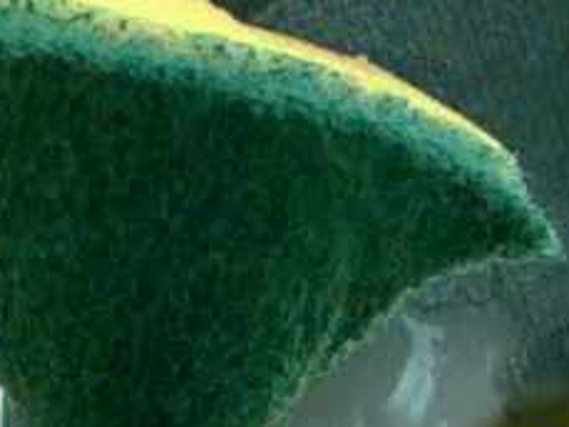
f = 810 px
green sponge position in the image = (155, 239)
